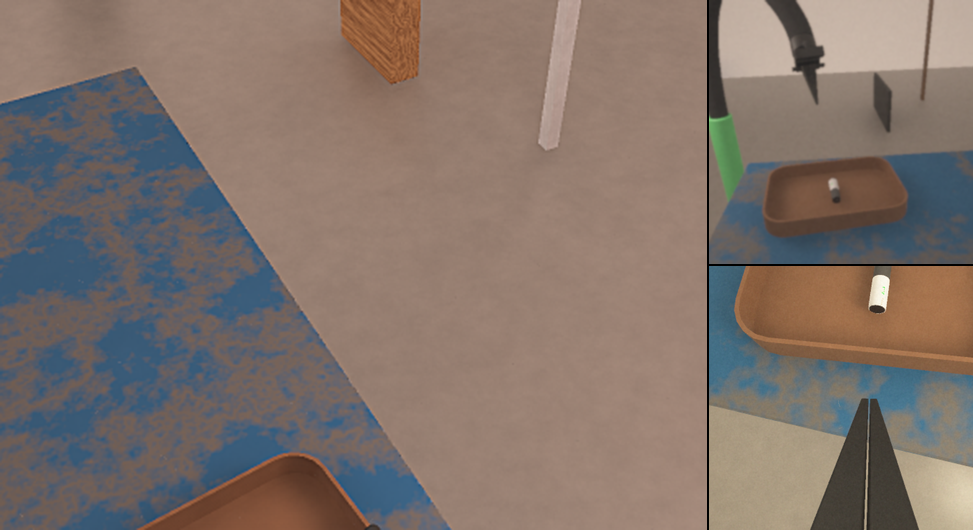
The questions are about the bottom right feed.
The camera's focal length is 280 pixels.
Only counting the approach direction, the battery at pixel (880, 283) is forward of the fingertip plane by 0.20 meters.
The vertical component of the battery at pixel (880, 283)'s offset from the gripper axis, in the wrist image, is 0.01 meters up.
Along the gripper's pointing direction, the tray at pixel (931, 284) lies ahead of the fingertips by 0.22 meters.
